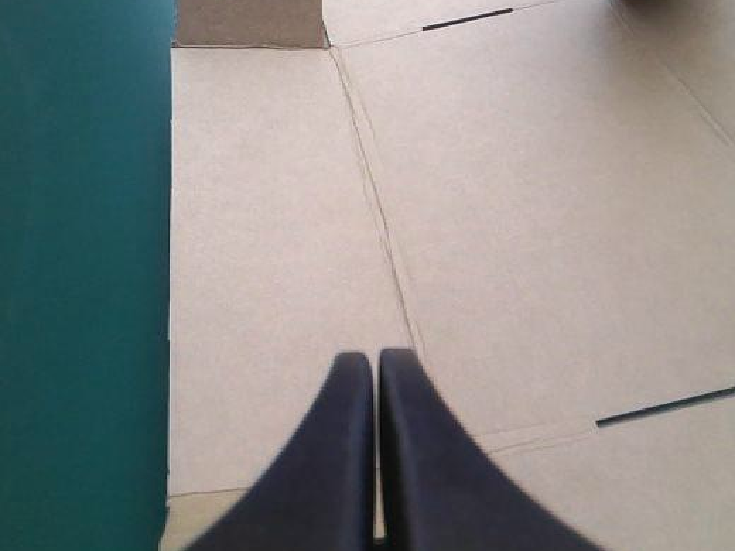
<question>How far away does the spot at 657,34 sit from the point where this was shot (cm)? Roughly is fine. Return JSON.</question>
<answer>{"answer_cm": 41}</answer>
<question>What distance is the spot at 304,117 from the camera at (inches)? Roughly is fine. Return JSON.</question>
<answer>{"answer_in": 16}</answer>
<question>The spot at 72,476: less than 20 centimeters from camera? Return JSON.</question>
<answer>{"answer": false}</answer>
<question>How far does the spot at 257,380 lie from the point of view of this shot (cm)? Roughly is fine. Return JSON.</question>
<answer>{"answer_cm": 30}</answer>
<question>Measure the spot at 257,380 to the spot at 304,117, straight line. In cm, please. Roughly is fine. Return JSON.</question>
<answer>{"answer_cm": 17}</answer>
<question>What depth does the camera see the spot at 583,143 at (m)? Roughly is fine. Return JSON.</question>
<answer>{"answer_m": 0.36}</answer>
